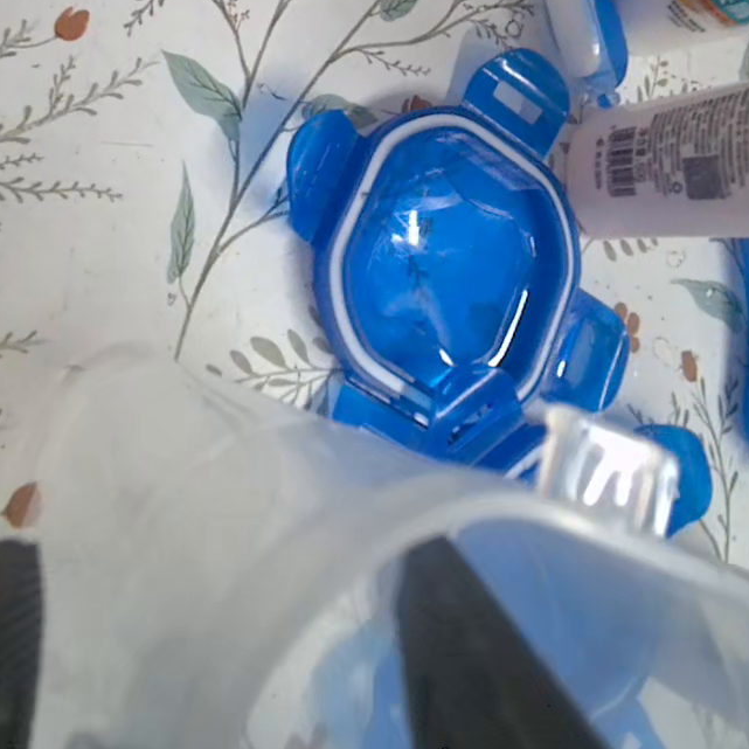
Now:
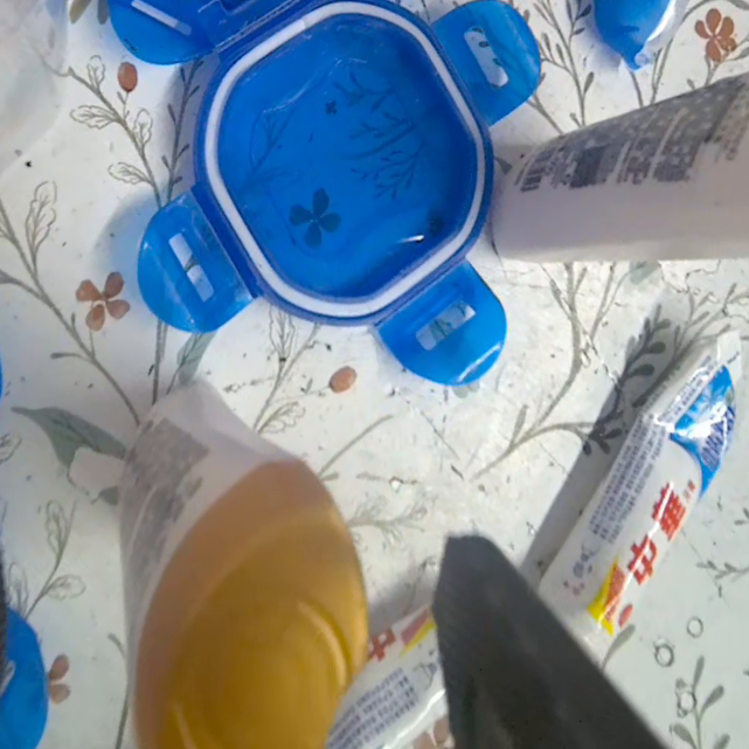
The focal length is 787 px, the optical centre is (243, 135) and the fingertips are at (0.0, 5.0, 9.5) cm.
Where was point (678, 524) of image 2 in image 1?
out of view
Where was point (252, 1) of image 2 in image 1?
[475, 430]
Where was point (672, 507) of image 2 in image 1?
out of view
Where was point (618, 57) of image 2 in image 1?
out of view
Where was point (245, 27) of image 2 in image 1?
[467, 458]
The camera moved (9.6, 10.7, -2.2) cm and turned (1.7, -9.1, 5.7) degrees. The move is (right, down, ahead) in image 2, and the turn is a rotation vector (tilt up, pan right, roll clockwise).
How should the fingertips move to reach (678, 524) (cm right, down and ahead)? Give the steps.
Match in image 1: out of view, so can't triangulate
Depth by eye ≈ 20.9 cm
Right of the camera ≈ 11.6 cm
Down from the camera ≈ 9.7 cm
From the fingertips = (right, down, depth) − fingertips = (11.6, 9.7, 20.9) − (0.0, 5.0, 9.5) = (11.6, 4.7, 11.4) cm
Between the fingers? no
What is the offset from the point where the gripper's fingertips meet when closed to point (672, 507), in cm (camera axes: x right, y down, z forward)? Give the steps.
Match in image 1: out of view, so can't triangulate
Depth by eye ≈ 21.0 cm
Right of the camera ≈ 11.5 cm
Down from the camera ≈ 9.4 cm
From the fingertips = (right, down, depth) − fingertips = (11.5, 9.4, 21.0) − (0.0, 5.0, 9.5) = (11.5, 4.4, 11.5) cm
Between the fingers? no
